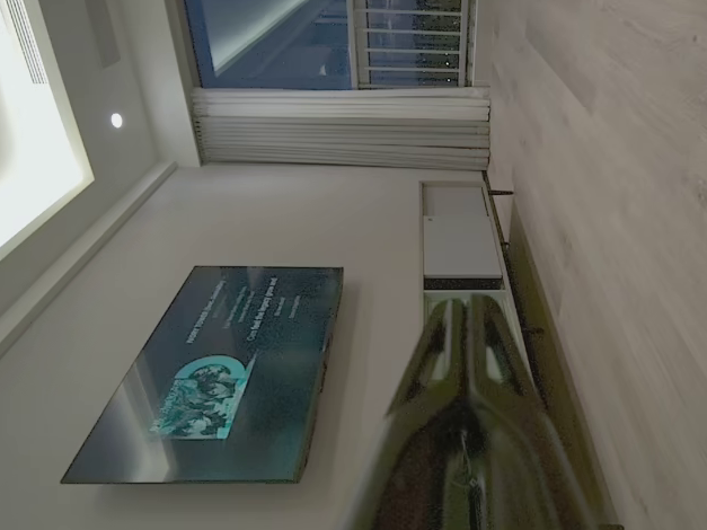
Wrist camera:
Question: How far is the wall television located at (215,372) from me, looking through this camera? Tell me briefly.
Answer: The camera is 2.25 meters from the wall television located at (215,372).

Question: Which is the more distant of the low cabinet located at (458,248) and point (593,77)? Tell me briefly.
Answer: That would be the low cabinet located at (458,248).

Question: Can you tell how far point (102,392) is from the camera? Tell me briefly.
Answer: Somewhere near 2.36 meters.

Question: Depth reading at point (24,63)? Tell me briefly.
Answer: Point (24,63) sits about 3.45 meters away.

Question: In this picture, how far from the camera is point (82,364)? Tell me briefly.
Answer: Maybe 2.53 meters.

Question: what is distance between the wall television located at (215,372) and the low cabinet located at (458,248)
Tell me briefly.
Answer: Just about 1.05 meters.

